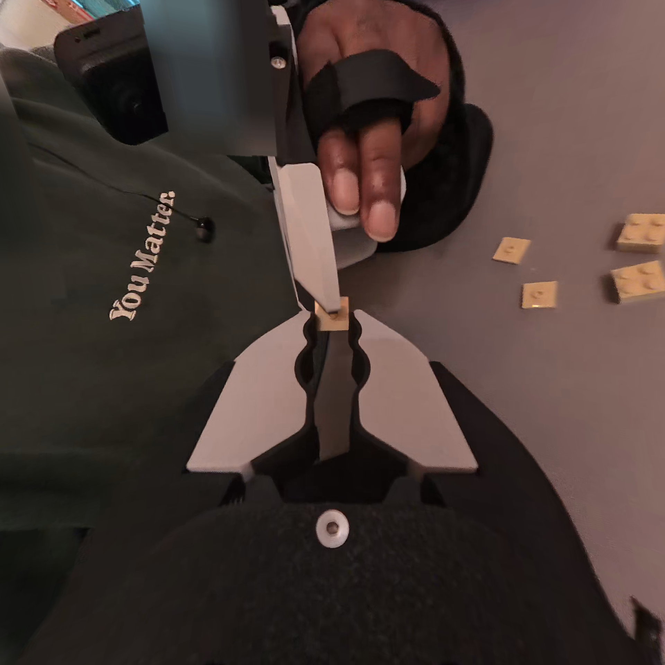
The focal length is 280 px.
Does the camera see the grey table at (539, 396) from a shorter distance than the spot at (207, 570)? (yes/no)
No
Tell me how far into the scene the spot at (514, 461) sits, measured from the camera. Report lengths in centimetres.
I'd estimate 6 centimetres.
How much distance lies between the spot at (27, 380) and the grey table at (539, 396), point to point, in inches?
roughly 14 inches
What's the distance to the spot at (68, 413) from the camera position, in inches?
I'd estimate 8 inches.
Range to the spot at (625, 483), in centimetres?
Around 13 centimetres.
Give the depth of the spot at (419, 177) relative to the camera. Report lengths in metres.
Depth: 0.23 metres.
